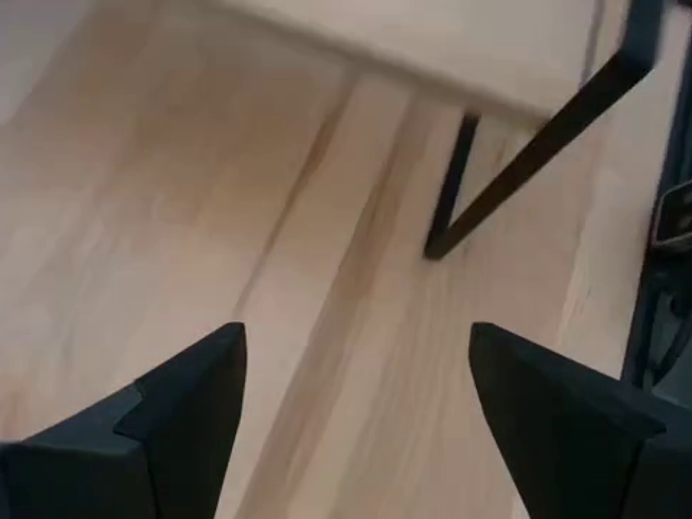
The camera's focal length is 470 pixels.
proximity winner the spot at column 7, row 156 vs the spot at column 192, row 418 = spot at column 192, row 418
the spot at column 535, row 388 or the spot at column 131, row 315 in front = spot at column 535, row 388
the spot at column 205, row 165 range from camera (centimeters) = 29.4
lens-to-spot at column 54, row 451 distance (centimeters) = 4.0
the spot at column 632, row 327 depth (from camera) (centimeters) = 30.3
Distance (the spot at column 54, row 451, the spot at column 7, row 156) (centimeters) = 31.5
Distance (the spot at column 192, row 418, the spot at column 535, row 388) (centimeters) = 5.7
